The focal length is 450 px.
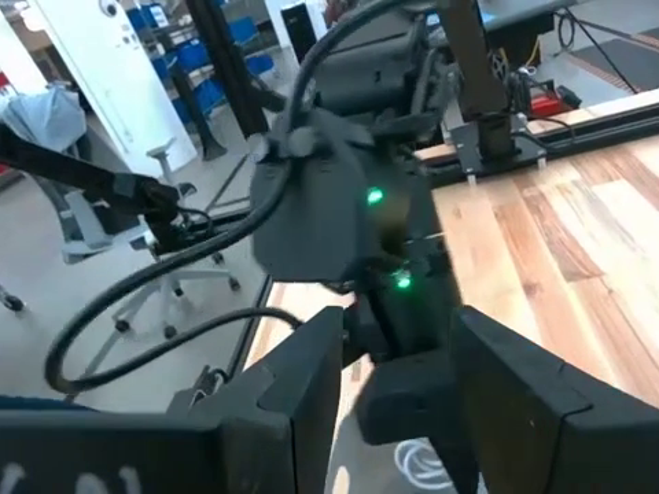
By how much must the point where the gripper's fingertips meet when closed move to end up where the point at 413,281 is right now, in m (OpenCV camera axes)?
(0.029, 0.000, 0.132)

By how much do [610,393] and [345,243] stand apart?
0.438ft

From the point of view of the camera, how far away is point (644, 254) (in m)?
0.453

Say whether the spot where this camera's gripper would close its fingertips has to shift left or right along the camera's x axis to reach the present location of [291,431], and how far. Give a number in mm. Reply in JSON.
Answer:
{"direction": "left", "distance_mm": 22}

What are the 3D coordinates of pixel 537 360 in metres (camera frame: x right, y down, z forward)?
(0.035, 0.019, 0.073)

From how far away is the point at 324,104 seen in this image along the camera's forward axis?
0.867 ft

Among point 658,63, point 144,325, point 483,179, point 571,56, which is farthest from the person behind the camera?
point 571,56

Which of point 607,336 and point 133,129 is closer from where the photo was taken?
point 607,336

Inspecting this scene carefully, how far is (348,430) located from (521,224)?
35.5cm

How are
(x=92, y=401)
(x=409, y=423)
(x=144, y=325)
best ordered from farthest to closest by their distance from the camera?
(x=144, y=325), (x=92, y=401), (x=409, y=423)

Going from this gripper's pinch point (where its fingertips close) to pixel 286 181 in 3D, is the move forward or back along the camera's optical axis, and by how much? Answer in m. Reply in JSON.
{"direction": "forward", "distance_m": 0.095}

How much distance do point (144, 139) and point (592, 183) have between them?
4.173m

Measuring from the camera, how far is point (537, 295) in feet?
1.506

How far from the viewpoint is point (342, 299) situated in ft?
1.878

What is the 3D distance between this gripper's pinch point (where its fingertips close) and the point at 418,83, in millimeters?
183

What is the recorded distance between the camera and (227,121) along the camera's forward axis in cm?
531.0

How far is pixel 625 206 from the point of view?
53.4cm

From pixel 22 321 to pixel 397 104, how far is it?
136.24 inches

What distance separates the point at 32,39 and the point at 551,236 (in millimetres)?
5330

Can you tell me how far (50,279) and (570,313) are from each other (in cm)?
385.5

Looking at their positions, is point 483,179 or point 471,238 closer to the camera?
point 471,238

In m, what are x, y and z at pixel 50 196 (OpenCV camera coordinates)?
(-1.226, -0.220, 2.018)

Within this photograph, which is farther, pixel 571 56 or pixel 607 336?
pixel 571 56

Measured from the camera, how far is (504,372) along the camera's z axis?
72 millimetres

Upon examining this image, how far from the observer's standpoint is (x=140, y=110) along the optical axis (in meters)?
4.103

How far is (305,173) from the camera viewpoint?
19.9 cm

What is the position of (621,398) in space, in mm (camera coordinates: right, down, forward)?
(41, 22, 60)
